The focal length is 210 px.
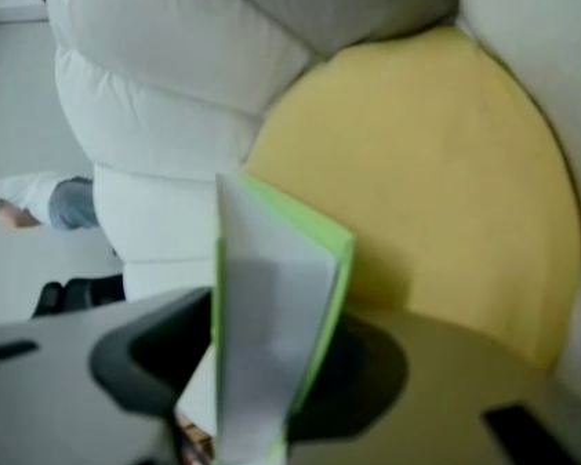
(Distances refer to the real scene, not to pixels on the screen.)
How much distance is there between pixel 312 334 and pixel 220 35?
203 mm

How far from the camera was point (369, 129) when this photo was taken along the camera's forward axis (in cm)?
9.0

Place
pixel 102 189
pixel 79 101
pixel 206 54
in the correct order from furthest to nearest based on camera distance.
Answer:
pixel 102 189
pixel 79 101
pixel 206 54

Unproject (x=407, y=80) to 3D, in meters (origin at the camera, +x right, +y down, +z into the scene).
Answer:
(0.057, -0.064, 0.075)

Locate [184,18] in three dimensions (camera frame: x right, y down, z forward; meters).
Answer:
(-0.072, -0.159, 0.089)

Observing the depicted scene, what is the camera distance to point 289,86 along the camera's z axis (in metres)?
0.17

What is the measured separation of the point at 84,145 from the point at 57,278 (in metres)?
1.53

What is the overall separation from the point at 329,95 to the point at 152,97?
191 millimetres

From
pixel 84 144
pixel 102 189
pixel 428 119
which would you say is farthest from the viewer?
pixel 102 189

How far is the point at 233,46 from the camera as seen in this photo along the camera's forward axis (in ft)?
0.40

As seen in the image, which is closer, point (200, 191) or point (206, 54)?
point (206, 54)

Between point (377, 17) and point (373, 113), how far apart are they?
2.39 inches

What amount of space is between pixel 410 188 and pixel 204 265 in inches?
11.96

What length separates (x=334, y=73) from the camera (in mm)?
113

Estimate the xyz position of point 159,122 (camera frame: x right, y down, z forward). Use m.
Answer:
(-0.149, -0.125, 0.184)

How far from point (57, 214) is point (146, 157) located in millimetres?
643

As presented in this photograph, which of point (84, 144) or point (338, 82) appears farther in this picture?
point (84, 144)

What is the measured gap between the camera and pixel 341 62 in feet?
0.37

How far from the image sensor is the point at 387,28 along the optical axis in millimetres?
81

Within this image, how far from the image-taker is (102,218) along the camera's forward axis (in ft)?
0.95

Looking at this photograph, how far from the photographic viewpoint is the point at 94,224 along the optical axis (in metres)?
0.56

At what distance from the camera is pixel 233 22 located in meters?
0.10

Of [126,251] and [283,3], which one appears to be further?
[126,251]
